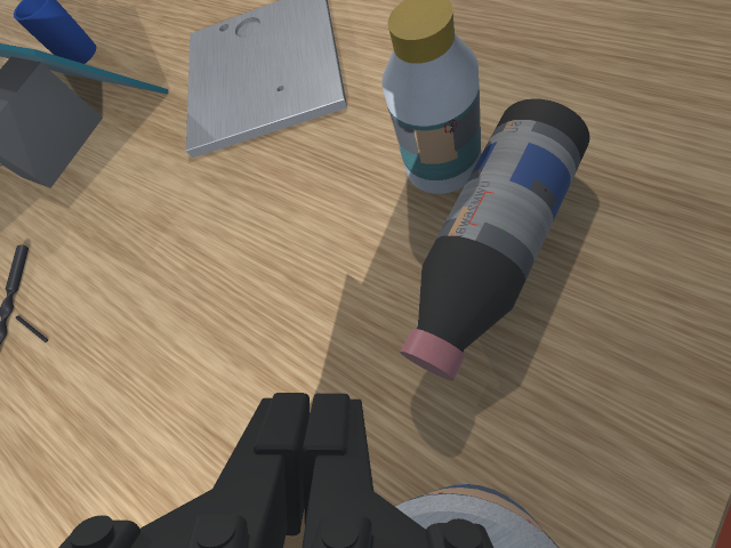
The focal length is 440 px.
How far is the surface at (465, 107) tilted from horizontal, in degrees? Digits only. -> 90
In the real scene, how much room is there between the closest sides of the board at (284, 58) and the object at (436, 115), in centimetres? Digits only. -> 6.9
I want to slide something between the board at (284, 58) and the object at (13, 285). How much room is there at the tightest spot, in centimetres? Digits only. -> 15.6
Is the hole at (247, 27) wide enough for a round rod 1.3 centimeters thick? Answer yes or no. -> yes
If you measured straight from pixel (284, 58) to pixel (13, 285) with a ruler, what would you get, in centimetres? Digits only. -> 28.5
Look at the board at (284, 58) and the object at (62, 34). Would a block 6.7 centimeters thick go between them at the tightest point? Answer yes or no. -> yes
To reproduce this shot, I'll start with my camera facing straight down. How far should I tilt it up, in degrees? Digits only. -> 28
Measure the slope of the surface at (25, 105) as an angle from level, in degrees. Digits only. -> 90
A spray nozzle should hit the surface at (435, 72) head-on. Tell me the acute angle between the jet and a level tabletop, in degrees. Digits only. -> 30
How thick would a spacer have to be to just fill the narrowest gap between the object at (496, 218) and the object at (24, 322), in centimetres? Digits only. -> 26.9
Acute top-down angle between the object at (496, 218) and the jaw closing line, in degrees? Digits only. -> 61
